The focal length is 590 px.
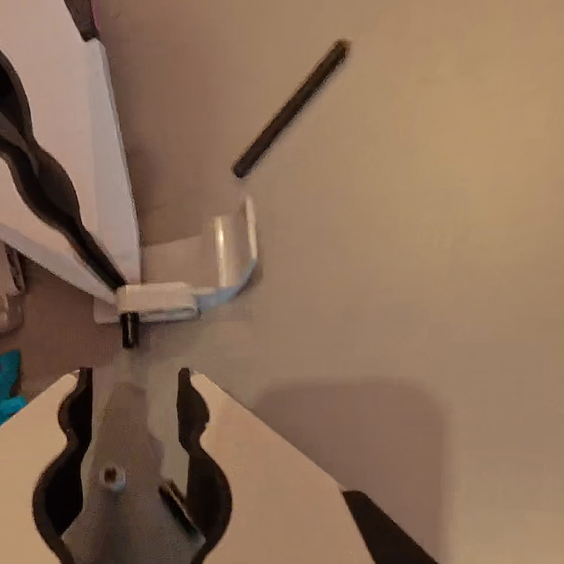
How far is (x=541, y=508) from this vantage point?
0.136 meters

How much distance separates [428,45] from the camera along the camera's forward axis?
0.196 m

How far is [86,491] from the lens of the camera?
0.511 feet

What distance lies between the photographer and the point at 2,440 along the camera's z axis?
0.093m

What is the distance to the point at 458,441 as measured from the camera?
145 millimetres
